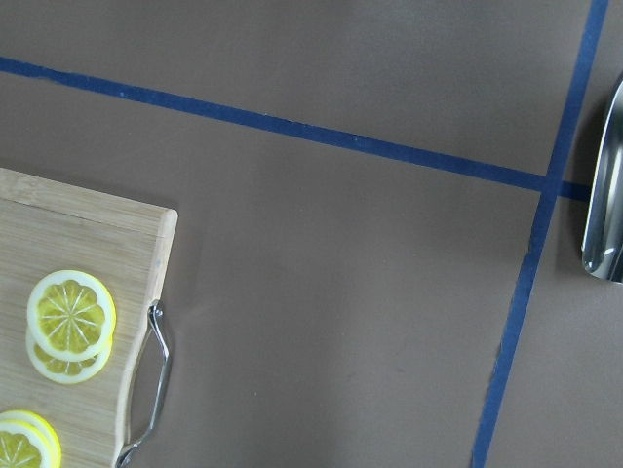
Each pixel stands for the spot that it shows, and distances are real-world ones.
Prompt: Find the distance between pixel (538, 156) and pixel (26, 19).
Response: 35.8 cm

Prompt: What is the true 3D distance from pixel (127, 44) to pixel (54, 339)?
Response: 20.3 cm

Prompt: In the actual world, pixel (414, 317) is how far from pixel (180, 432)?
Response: 17.9 cm

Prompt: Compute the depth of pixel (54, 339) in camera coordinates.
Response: 29.4 cm

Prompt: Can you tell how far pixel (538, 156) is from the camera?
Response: 28.5 cm

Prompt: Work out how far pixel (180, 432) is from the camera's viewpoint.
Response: 31.3 cm

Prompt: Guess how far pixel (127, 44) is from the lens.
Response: 30.7 cm

